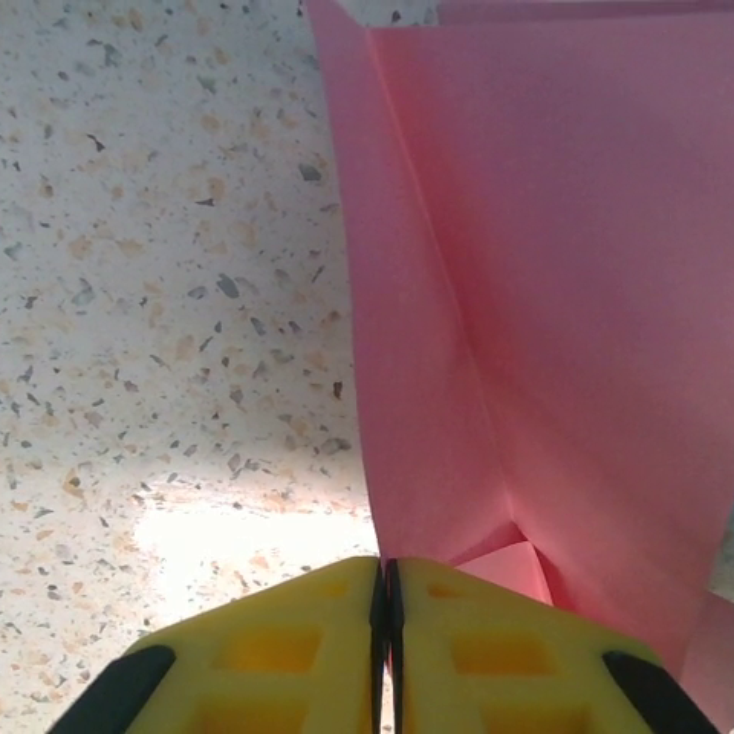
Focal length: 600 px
> How far does the hand have to reach forward to get level with the paper at column 580, row 194 in inches? Number only.
1.9
> How far is the paper at column 580, row 194 laterally from where the fingertips are in inches?
right 1.4
